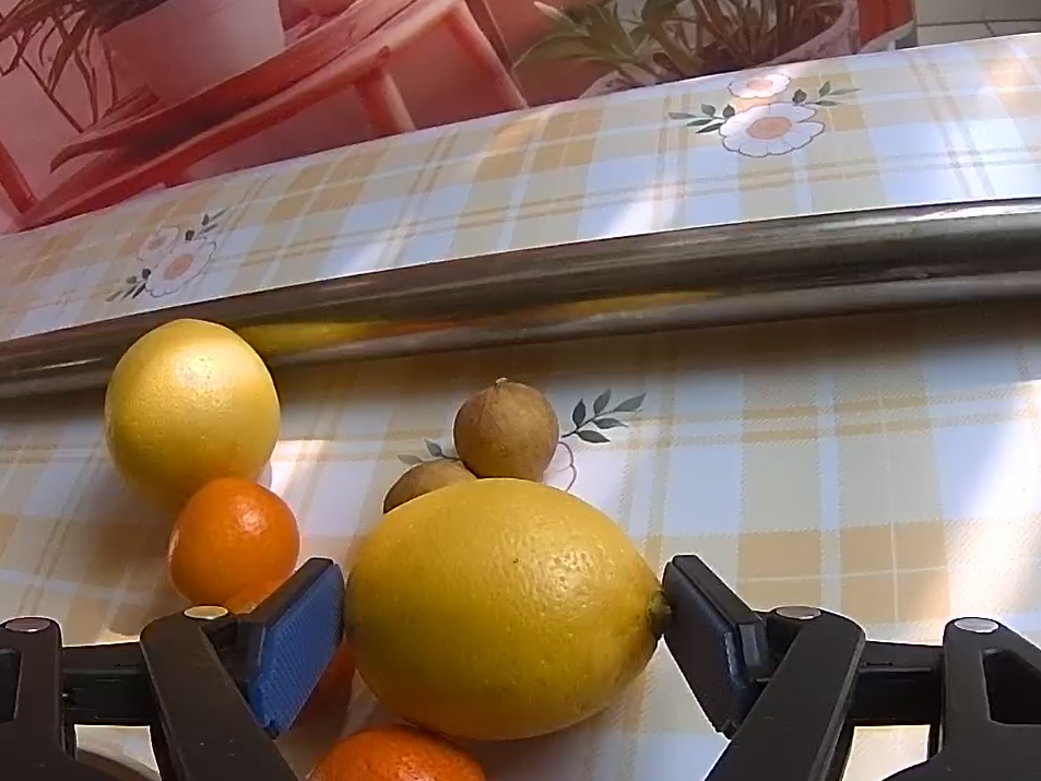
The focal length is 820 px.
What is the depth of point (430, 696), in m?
0.125
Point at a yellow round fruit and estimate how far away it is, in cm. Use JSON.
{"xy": [192, 413], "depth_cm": 21.7}
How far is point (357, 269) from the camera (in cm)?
30.9
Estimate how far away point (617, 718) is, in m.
0.166
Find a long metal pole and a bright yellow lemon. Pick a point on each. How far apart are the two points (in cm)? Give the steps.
Long metal pole: pixel (760, 265), depth ≈ 20.4 cm
Bright yellow lemon: pixel (504, 604), depth ≈ 12.2 cm
Offset in the image plane ≈ 9.3 cm
Depth offset = 20.4 − 12.2 = 8.2 cm
Distance = √(offset in the image plane² + depth offset²) = √(9.3² + 8.2²) = 12.4 cm
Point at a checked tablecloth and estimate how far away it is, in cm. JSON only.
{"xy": [1033, 495], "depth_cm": 16.0}
